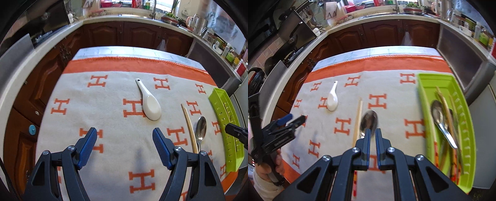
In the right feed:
The z-distance from the camera to point (x=324, y=127) is 237 millimeters.
Measured from the camera, the lime-green perforated plastic tray at (x=423, y=92) is 175 millimeters away.
In this image, the depth of point (x=297, y=153) is roughly 211 millimeters.
